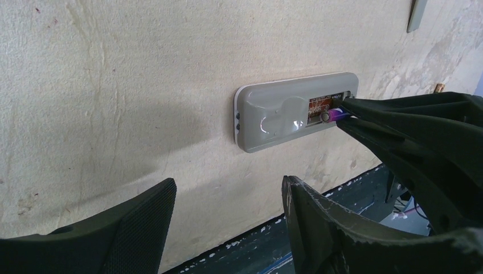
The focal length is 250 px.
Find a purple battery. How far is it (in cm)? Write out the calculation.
Pixel: (334, 114)
Edge pixels: (320, 117), (346, 112)
Span in pixels = √((346 - 320)² + (117 - 112)²) = 26 px
Actual span ≈ 2.1 cm
Depth = focal length · actual span / span in pixels = 250 · 2.1 / 26 = 20.2 cm
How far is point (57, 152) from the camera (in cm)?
12.4
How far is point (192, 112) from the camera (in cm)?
16.0
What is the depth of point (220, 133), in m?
0.179
